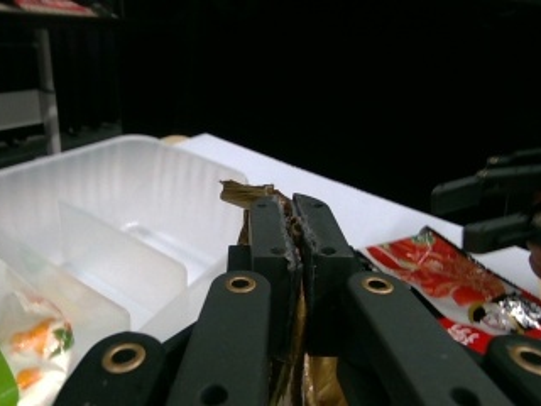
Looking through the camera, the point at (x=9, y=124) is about 1.53 m away.
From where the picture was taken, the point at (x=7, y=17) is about 0.91 m away.
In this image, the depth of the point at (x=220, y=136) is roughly 1.64 m.
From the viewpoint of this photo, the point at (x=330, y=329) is 0.08 m away.
